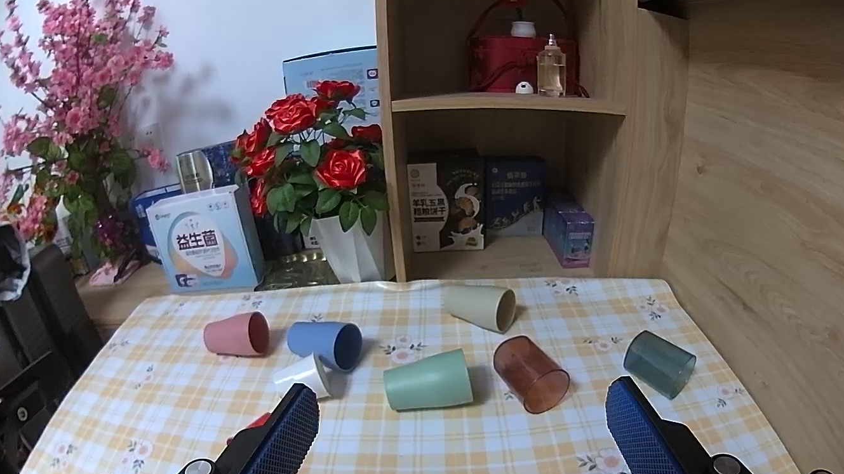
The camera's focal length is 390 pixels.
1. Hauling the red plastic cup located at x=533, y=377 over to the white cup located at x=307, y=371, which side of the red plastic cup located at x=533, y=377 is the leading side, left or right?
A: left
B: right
A: left
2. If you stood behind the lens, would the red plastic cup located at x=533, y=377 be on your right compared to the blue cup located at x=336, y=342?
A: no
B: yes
B: yes
